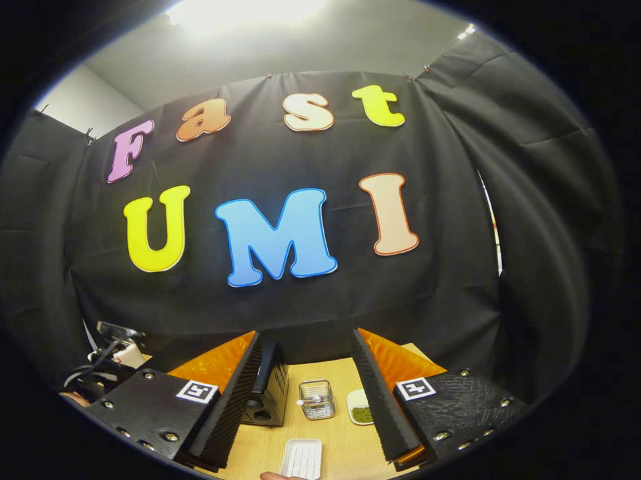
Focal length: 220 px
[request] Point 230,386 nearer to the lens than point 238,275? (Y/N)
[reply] Y
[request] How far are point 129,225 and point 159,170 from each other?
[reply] 260 millimeters
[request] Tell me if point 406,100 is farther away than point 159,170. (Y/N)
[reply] Y
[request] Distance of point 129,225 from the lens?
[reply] 547 millimeters
